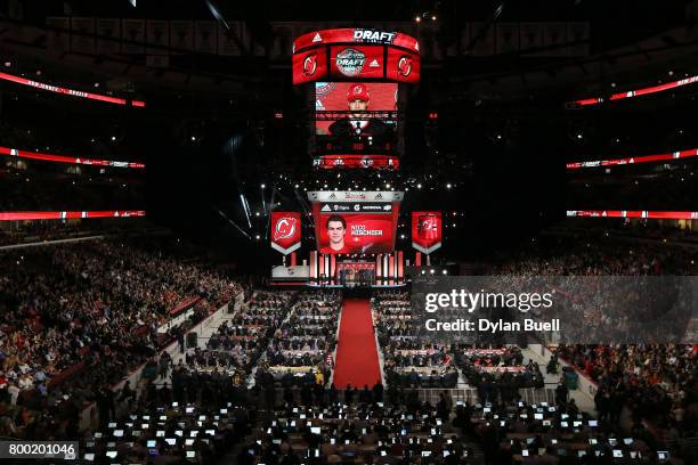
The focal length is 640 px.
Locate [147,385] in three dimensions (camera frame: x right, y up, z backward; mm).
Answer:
(-5267, -4014, -16688)

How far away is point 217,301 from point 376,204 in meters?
10.8

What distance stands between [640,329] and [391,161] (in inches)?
508

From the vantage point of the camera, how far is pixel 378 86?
22.9 meters

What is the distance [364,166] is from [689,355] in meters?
14.7

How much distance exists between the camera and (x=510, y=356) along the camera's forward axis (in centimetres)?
1891

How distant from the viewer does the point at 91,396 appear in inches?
589

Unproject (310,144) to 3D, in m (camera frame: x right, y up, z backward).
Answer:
(-1.51, 3.50, -25.28)

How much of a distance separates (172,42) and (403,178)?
61.5 ft

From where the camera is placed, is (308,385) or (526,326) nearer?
(308,385)

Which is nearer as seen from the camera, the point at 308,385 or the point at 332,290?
the point at 308,385

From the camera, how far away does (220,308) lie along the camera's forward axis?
30391mm

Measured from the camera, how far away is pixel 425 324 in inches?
840

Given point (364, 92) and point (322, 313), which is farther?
point (322, 313)

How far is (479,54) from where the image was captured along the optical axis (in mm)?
25500

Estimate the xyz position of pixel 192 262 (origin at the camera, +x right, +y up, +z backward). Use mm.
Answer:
(-9574, -1845, -38938)

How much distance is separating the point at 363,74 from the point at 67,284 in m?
14.0

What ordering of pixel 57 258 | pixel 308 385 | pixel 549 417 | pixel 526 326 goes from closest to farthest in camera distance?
pixel 549 417 < pixel 308 385 < pixel 526 326 < pixel 57 258

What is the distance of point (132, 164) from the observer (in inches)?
1559

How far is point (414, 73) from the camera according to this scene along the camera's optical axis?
72.3ft

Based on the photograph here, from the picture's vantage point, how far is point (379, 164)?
2780cm

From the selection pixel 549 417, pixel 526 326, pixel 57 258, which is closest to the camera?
pixel 549 417

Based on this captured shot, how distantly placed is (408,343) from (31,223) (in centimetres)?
2175
